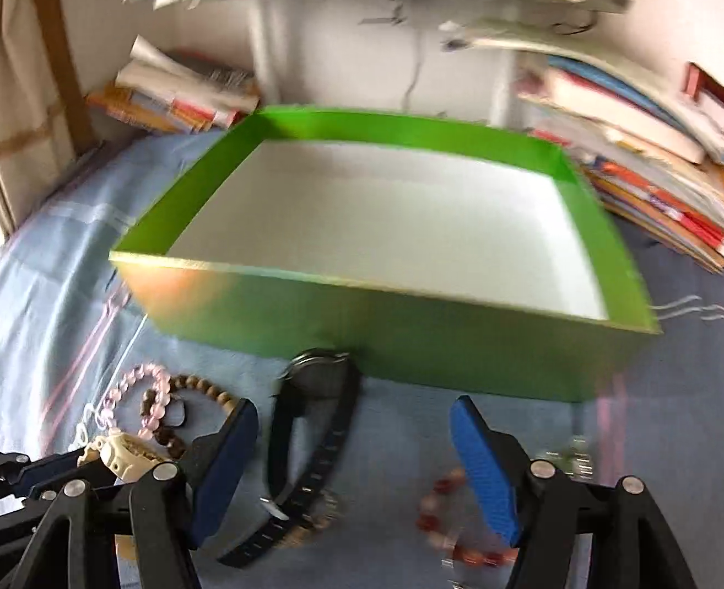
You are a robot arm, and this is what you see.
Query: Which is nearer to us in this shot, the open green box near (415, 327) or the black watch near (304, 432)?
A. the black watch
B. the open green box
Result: B.
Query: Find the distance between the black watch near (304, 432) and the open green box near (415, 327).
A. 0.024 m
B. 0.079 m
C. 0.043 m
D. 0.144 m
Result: B.
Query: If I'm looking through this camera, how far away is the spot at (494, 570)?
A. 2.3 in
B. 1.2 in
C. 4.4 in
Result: C.
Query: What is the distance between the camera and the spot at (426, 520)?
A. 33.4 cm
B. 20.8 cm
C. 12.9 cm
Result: C.
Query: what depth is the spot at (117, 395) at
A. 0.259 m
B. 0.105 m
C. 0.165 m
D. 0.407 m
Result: C.
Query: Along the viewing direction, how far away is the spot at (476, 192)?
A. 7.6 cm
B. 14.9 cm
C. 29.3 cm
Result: C.
